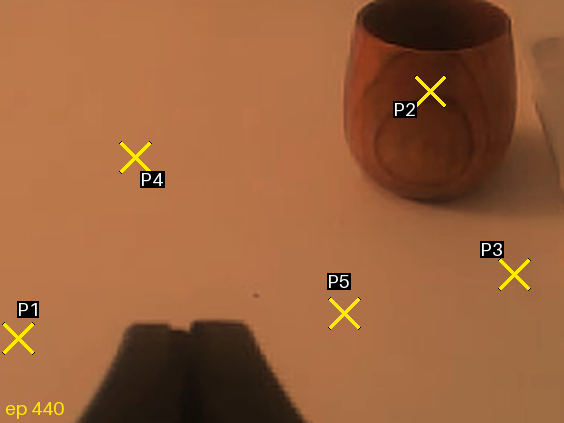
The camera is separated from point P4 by 520 mm.
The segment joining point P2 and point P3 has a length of 80 mm.
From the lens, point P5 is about 424 mm away.
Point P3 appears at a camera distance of 447 mm.
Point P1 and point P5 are 124 mm apart.
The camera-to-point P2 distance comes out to 459 mm.
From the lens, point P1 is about 408 mm away.
